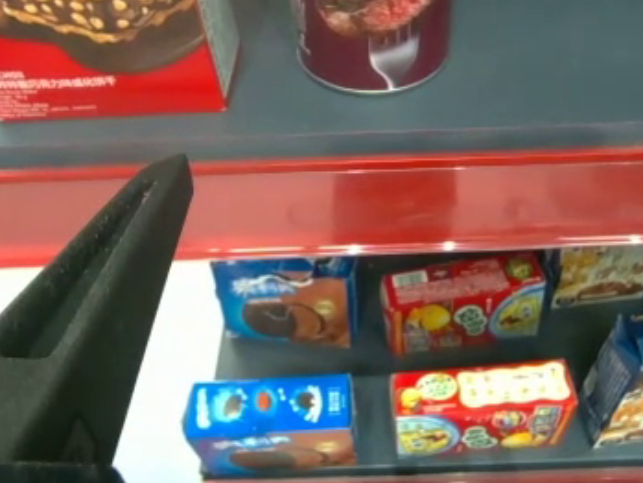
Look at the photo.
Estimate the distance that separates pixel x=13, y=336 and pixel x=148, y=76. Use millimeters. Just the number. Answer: 148
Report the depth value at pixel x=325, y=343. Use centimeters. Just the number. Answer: 55.7
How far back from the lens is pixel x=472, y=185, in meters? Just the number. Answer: 0.212
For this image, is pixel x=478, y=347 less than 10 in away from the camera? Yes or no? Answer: No
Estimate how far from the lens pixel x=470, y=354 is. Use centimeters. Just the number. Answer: 53.2
